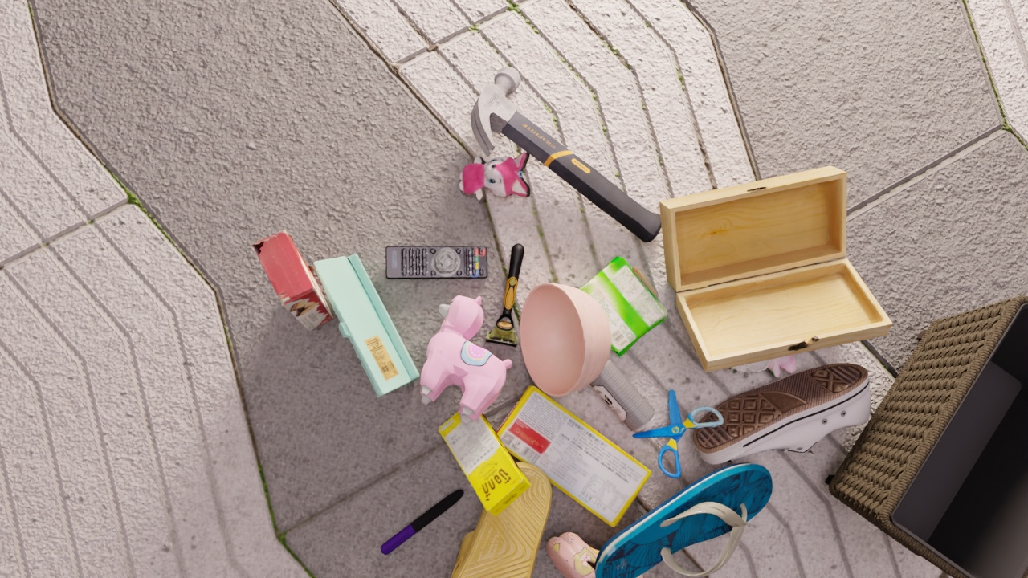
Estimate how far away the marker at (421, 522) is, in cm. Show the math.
Opposite edges: (380, 552), (463, 490)
Real span across the view ≈ 13.8 cm
Span in the image = √((463 − 380)² + (552 − 490)²) = 104 px
Focal length ≈ 740 px
Distance = focal length × real span ÷ span in the image = 740 × 13.8 ÷ 104 = 98.2 cm
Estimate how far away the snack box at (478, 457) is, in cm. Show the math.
Opposite edges: (451, 416), (511, 502)
Real span across the view ≈ 13.6 cm
Span in the image = √((511 − 451)² + (502 − 416)²) = 105 px
Distance = focal length × real span ÷ span in the image = 740 × 13.6 ÷ 105 = 95.8 cm
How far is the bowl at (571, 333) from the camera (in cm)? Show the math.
Opposite edges: (559, 283), (559, 397)
Real span across the view ≈ 14.9 cm
Span in the image = 397 − 283 = 114 px
Distance = focal length × real span ÷ span in the image = 740 × 14.9 ÷ 114 = 96.7 cm
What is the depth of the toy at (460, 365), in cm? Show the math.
Opposite edges: (470, 297), (471, 419)
Real span across the view ≈ 16.1 cm
Span in the image = √((471 − 470)² + (419 − 297)²) = 122 px
Distance = focal length × real span ÷ span in the image = 740 × 16.1 ÷ 122 = 97.7 cm
